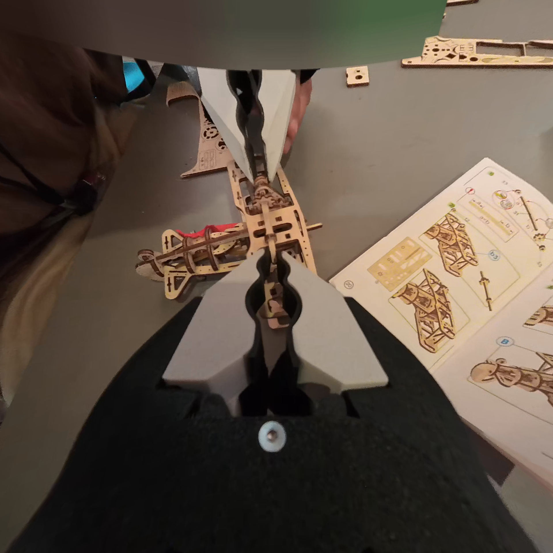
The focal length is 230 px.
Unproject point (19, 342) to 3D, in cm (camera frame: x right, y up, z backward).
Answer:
(-25.0, -6.4, -22.6)

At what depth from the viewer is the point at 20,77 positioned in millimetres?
204

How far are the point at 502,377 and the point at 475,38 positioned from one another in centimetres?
36.9

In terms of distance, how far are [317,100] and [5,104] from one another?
28.8 centimetres

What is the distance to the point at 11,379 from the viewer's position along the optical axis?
233 millimetres

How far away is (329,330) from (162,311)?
6.40 inches

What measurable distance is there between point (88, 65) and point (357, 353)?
403 millimetres

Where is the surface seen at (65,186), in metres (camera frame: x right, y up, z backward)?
(-0.237, 0.101, -0.261)

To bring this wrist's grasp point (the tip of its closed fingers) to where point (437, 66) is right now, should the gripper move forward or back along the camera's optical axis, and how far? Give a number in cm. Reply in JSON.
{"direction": "forward", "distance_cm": 10.4}

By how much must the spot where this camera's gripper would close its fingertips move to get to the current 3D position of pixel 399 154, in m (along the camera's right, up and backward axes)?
(0.118, 0.102, -0.069)

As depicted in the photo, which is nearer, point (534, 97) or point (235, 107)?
point (235, 107)

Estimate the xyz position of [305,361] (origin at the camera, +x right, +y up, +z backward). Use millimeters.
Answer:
(9, -26, -69)

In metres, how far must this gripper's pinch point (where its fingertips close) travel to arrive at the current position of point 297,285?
0.055

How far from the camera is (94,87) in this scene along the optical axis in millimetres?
291

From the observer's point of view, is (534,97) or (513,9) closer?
(534,97)

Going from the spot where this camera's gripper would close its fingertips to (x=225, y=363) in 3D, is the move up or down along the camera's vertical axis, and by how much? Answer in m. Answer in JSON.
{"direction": "down", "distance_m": 0.041}

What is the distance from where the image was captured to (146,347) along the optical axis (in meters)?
0.075

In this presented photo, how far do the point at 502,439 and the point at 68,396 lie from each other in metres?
0.275

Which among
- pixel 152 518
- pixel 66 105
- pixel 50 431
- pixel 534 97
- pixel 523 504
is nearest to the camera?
pixel 152 518

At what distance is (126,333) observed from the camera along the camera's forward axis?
19.2 cm

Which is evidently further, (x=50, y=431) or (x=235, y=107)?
(x=50, y=431)

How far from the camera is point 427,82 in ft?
0.823

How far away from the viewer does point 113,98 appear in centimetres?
31.7

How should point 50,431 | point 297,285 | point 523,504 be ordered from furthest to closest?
point 50,431, point 523,504, point 297,285

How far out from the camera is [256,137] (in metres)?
0.254

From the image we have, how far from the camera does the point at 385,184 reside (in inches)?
8.33
